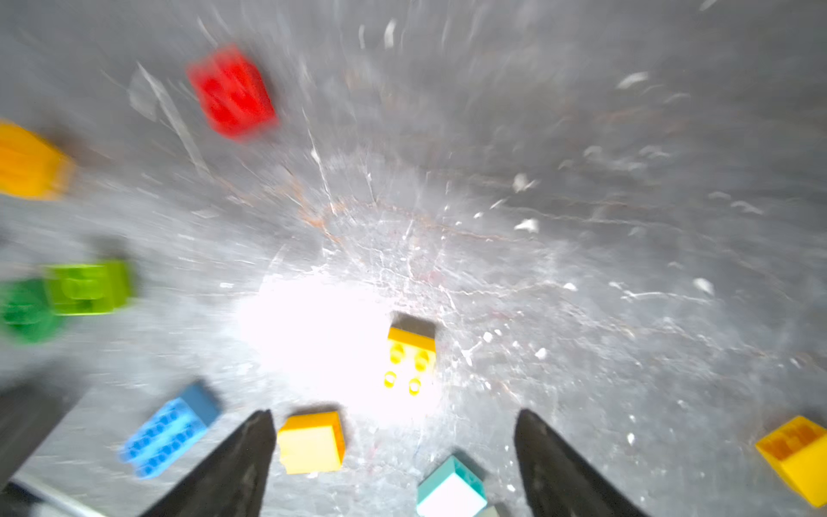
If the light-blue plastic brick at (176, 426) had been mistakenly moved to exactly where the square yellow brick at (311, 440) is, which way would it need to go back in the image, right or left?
left
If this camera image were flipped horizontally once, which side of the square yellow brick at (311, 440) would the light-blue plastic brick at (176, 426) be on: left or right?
right
